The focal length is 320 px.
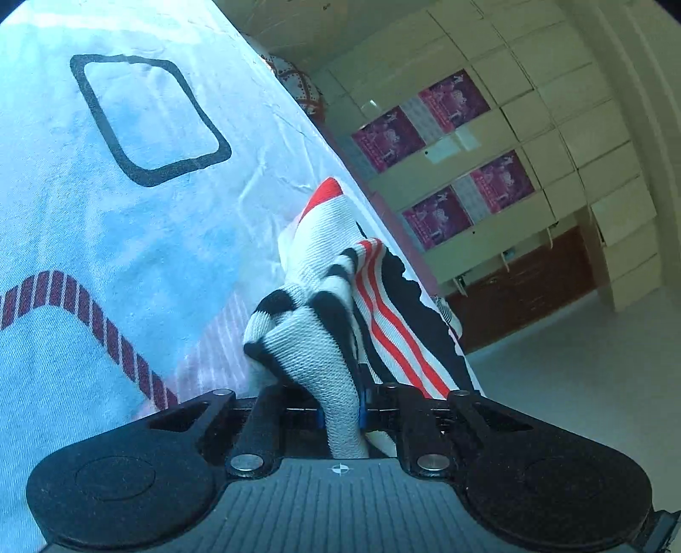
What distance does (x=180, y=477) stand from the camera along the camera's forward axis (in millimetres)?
52

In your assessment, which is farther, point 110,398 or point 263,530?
point 110,398

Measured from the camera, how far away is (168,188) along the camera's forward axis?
12.2cm

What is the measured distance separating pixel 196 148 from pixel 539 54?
2.855 metres

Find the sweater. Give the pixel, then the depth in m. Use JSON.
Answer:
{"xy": [323, 353], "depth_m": 0.108}

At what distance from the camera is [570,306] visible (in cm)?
301.0

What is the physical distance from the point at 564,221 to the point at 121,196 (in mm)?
3502

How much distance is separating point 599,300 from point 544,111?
2239mm

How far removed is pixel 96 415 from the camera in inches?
2.38

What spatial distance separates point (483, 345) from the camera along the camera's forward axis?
11.341ft

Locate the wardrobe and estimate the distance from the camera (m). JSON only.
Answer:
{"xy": [531, 141], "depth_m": 1.986}

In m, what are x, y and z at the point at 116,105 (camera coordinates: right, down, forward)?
(-0.108, -0.091, 0.105)

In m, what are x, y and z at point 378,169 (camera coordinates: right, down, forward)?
(0.293, -0.991, 2.370)

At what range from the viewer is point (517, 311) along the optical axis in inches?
125.03

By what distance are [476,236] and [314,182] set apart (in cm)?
250.2

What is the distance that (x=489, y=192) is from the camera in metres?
2.278

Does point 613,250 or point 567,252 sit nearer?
point 613,250

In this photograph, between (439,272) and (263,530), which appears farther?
(439,272)

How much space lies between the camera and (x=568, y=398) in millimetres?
2262
